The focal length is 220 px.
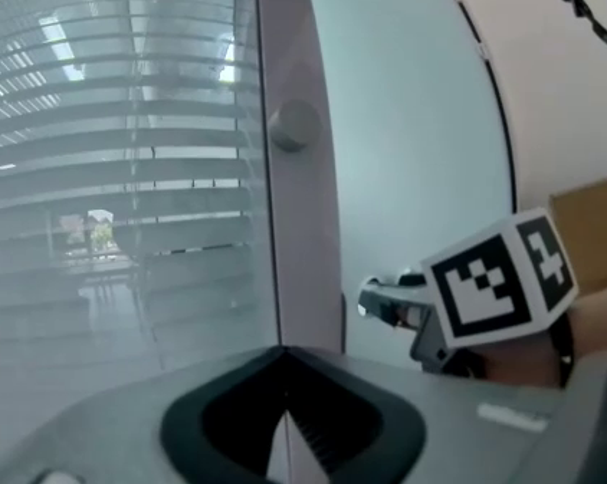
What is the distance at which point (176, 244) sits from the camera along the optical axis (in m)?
0.12

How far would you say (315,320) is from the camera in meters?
0.15

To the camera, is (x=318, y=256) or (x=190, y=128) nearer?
(x=190, y=128)

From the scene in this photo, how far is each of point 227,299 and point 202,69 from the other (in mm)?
157

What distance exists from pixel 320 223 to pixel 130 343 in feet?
0.49

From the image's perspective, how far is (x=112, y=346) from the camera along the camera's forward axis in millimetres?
98

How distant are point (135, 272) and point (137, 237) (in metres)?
0.02

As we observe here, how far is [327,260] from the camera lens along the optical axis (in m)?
0.15

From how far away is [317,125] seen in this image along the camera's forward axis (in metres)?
0.14

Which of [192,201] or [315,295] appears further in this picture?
[315,295]

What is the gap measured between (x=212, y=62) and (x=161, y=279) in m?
0.15

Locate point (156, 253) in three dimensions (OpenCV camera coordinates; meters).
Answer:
(-0.087, 0.007, 0.110)

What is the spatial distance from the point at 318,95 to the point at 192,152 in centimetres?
10.0

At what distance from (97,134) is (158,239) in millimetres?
76

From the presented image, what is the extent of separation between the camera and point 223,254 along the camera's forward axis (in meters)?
0.13

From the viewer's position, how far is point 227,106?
12.3 centimetres

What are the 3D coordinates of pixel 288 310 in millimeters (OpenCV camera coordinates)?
(-10, 47, 142)

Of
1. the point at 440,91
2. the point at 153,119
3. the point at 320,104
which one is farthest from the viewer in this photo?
the point at 440,91

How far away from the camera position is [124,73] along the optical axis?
0.09 metres

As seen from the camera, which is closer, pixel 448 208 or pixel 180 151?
pixel 180 151

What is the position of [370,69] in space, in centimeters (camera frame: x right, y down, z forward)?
(15.1, -36.0, 38.2)

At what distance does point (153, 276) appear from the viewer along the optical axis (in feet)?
0.36

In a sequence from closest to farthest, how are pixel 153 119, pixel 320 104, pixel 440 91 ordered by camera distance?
pixel 153 119
pixel 320 104
pixel 440 91
